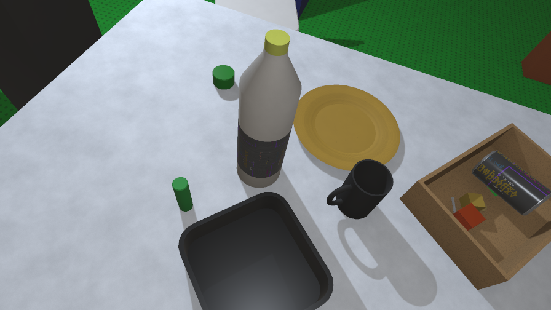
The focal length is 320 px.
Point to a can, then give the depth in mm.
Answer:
(511,182), 608 mm

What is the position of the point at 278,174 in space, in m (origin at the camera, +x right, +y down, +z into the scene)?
(0.005, 0.037, 0.617)

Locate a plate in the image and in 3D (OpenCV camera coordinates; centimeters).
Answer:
(345, 126), at (15.9, -6.5, 72.7)

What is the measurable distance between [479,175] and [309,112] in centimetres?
37.3

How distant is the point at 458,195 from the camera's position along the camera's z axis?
0.662m

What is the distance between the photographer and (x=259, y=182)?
60.2 cm

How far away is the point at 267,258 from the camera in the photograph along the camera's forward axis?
1.795 ft

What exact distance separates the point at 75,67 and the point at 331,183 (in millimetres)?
629

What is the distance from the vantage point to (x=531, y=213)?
659 mm

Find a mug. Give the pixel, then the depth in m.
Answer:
[369, 182], 0.613 m

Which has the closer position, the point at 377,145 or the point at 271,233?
the point at 271,233

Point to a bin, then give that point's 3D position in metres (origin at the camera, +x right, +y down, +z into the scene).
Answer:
[254, 259], at (-0.035, 0.176, 0.544)

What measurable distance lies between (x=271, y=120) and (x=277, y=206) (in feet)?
0.629

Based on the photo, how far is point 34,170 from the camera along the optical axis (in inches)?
23.10

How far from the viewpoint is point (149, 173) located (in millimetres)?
611

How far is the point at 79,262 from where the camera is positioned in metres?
0.512

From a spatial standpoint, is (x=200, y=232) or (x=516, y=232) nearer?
(x=200, y=232)

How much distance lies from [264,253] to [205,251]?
0.327 feet

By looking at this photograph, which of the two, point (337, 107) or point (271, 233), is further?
point (337, 107)

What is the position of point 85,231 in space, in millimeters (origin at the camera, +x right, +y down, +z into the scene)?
(-319, 128, 539)

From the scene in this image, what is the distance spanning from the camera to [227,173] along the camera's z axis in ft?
2.068
